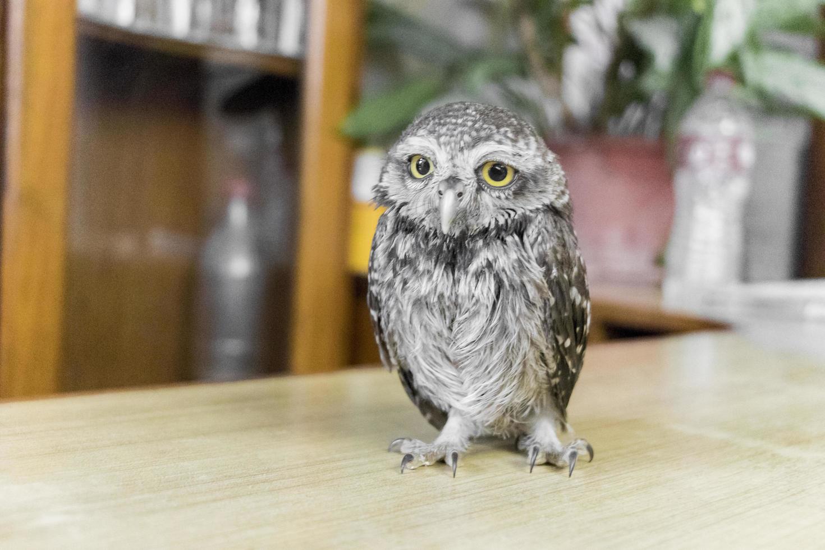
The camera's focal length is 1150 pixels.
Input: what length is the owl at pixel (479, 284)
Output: Around 0.23 meters, longest side.
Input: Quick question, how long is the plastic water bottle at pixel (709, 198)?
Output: That's around 0.27 meters.
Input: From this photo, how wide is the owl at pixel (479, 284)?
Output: That'd be about 0.14 meters.
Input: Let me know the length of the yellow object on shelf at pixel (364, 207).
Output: Probably 0.15 meters.
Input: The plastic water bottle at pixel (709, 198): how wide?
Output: Probably around 0.08 meters.
